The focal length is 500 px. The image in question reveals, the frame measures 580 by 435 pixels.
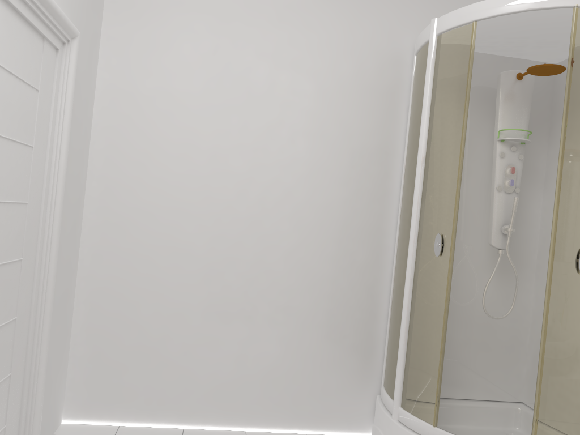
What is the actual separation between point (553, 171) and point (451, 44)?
104 cm

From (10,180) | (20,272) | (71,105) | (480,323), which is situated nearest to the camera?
(10,180)

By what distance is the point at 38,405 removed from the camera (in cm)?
208

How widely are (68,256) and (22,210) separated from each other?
0.66 meters

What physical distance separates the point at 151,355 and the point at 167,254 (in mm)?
549

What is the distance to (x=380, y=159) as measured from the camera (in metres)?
2.82

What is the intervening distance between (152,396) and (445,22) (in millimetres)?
2414

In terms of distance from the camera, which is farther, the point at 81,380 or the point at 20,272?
the point at 81,380

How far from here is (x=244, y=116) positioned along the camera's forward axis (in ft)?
8.93

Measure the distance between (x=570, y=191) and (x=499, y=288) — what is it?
1.02 m

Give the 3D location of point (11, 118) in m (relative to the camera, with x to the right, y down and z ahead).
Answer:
(-0.92, -0.33, 1.66)

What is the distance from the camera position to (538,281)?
9.49ft

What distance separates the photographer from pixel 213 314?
2712 mm

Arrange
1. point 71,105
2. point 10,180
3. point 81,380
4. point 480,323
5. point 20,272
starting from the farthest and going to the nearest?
point 480,323
point 81,380
point 71,105
point 20,272
point 10,180

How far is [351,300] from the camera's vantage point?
9.22 ft

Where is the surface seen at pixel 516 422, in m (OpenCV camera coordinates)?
(1.28, 1.17, 2.85)

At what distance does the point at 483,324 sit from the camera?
2.89 meters

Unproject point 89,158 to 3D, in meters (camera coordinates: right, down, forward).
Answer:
(-1.05, -0.31, 2.62)

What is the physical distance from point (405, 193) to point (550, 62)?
120 centimetres

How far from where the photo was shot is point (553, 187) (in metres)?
2.84

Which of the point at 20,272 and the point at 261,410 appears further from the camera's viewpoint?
the point at 261,410

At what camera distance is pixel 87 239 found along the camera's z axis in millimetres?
2624

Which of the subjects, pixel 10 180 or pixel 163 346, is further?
pixel 163 346
